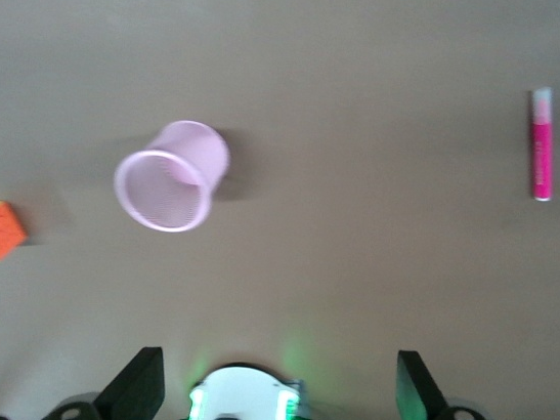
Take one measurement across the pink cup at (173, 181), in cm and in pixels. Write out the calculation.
True size ≈ 12.9 cm
Endpoints: (131, 216), (224, 142)
Size in the image = √((224 - 131)² + (216 - 142)²) = 119 px
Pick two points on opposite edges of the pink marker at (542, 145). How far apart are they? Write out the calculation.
True size ≈ 12.6 cm
Endpoints: (542, 88), (542, 200)
Size in the image = 200 - 88 = 112 px
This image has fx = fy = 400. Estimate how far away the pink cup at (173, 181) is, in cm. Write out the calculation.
Depth = focal length · true size / size in the image = 400 · 12.9 / 119 = 43.4 cm
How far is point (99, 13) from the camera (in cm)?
39.5
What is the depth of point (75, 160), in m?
0.484
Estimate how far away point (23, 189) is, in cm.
51.1
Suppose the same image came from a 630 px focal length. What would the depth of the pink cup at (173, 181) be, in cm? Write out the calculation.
Depth = focal length · true size / size in the image = 630 · 12.9 / 119 = 68.3 cm
